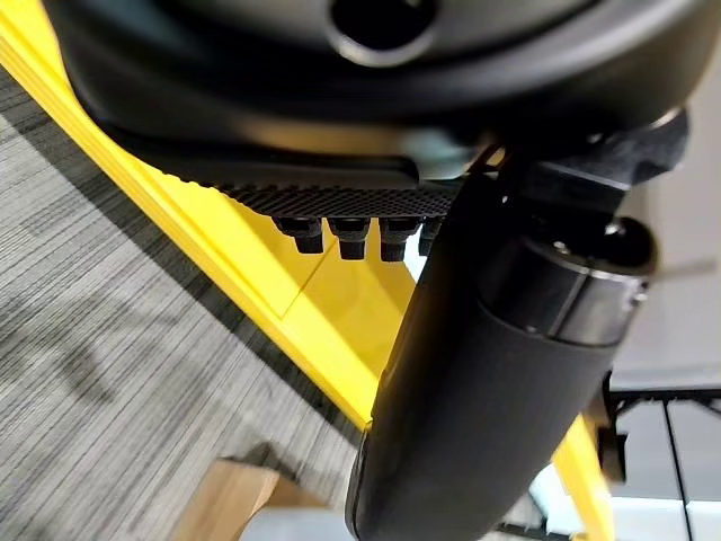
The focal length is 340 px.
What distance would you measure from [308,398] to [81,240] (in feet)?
1.95

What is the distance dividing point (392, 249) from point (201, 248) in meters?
0.50

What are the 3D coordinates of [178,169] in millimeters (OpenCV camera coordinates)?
(-37, -21, 64)

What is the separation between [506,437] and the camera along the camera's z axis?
0.249 feet

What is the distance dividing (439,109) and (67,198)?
28.94 inches

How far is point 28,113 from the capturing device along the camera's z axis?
53.3 centimetres

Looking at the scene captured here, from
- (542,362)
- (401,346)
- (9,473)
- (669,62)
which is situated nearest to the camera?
(669,62)

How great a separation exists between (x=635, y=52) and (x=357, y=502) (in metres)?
0.12

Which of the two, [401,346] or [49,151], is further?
[49,151]

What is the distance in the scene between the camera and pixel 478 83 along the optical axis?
45 millimetres

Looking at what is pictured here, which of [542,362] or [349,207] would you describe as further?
[349,207]

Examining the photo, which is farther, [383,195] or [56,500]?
[56,500]

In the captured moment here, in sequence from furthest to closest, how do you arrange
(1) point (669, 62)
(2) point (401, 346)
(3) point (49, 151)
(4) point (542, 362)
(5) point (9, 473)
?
(3) point (49, 151)
(5) point (9, 473)
(2) point (401, 346)
(4) point (542, 362)
(1) point (669, 62)

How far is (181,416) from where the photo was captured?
64.3cm

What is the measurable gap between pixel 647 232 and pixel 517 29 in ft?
0.16

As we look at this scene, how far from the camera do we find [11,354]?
1.547 feet

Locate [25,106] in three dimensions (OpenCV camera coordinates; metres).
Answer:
(-0.560, -0.282, 0.530)

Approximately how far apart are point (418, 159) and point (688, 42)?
37 millimetres

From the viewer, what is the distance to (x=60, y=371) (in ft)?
1.68

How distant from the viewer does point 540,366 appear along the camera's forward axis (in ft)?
0.22

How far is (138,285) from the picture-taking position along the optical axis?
62.0 cm

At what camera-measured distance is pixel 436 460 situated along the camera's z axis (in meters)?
0.08

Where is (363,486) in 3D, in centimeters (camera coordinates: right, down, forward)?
(-0.4, 6.1, 10.3)
